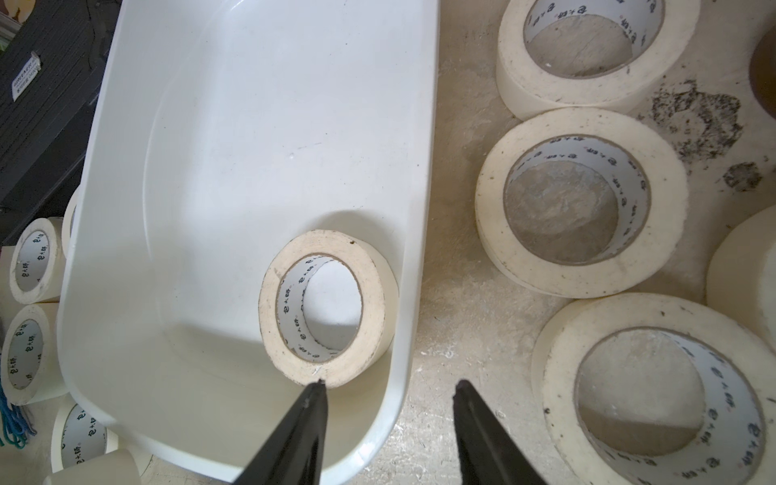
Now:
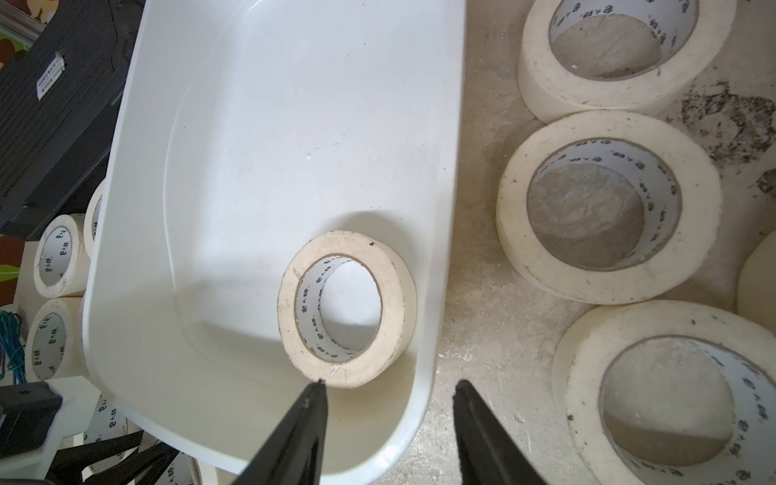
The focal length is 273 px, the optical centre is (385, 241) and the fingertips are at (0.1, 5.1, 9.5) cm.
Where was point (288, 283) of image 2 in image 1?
[269, 284]
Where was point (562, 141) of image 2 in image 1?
[537, 138]
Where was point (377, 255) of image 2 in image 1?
[357, 253]
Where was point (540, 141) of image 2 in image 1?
[516, 138]
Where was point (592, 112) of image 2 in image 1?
[565, 109]
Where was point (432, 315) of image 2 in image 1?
[407, 311]
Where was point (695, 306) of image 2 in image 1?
[664, 297]
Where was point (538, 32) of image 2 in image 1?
[513, 32]
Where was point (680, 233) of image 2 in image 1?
[650, 226]
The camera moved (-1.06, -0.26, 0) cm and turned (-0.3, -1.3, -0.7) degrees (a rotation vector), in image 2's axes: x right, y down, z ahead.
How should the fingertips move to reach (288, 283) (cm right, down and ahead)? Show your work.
Same point in image 1: (269, 284)
Lens distortion: small
With the camera's turn undone = (269, 284) rotated by (0.3, 1.3, 0.7) degrees = (276, 281)
Disparity in x = 276 − 288 = -12 px
Pixels from centre = 276 − 385 = -109 px
Depth = (focal length × move right − pixels from centre × move ahead) / disparity = (273 × (-1.06) − (-109) × 0) / (-12) = (-289.38 − 0) / (-12) = -289.38 / (-12) = 24.1 cm
Right of the camera ≈ -8.6 cm
Down from the camera ≈ 3.5 cm
From the fingertips = (right, down, depth) − fingertips = (-8.6, 3.5, 24.1) − (0.1, 5.1, 9.5) = (-8.7, -1.6, 14.6) cm
If I closed now, would that point be between the fingertips? no
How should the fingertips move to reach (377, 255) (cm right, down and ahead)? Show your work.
Same point in image 1: (357, 253)
Lens distortion: small
With the camera's turn undone = (357, 253) rotated by (0.3, 1.3, 0.7) degrees = (363, 251)
Disparity in x = 363 − 377 = -14 px
Pixels from centre = 363 − 385 = -22 px
Depth = (focal length × move right − pixels from centre × move ahead) / disparity = (273 × (-1.06) − (-22) × 0) / (-14) = (-289.38 − 0) / (-14) = -289.38 / (-14) = 20.7 cm
Right of the camera = (x − centre x) × depth / focal length = (377 − 385) × 20.7 / 273 = -0.6 cm
Down from the camera = (y − centre y) × depth / focal length = (255 − 241) × 20.7 / 273 = 1.1 cm
From the fingertips = (right, down, depth) − fingertips = (-0.6, 1.1, 20.7) − (0.1, 5.1, 9.5) = (-0.7, -4.0, 11.2) cm
If I closed now, would that point be between the fingertips? no
